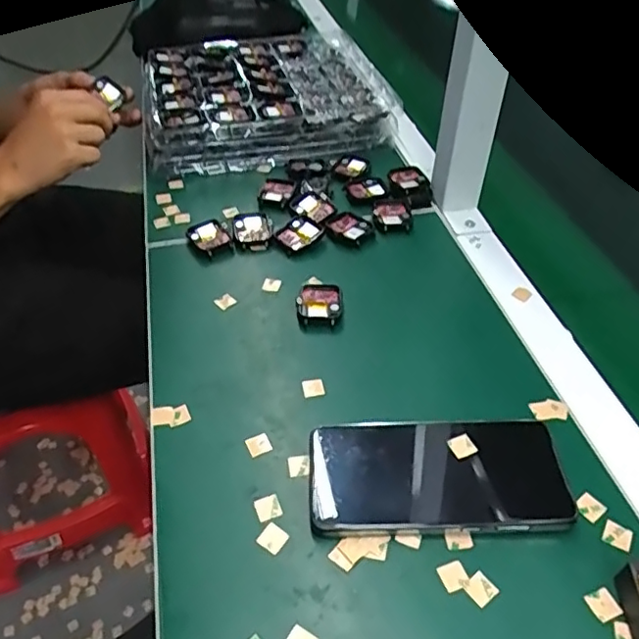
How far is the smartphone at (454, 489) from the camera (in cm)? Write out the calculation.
Edge pixels: (308, 480), (564, 476)
True size across the view ≈ 16.7 cm
Size in pixels = √((564 - 308)² + (480 - 476)²) = 256 px
Focal length ≈ 590 px
Depth = focal length · true size / size in pixels = 590 · 16.7 / 256 = 38.5 cm
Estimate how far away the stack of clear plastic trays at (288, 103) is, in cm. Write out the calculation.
Edge pixels: (144, 127), (399, 98)
True size across the view ≈ 32.8 cm
Size in pixels = √((399 - 144)² + (127 - 98)²) = 257 px
Depth = focal length · true size / size in pixels = 590 · 32.8 / 257 = 75.3 cm
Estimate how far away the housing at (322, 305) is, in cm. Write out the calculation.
Edge pixels: (295, 305), (343, 305)
True size across the view ≈ 4.1 cm
Size in pixels = 343 - 295 = 48 px
Depth = focal length · true size / size in pixels = 590 · 4.1 / 48 = 50.4 cm
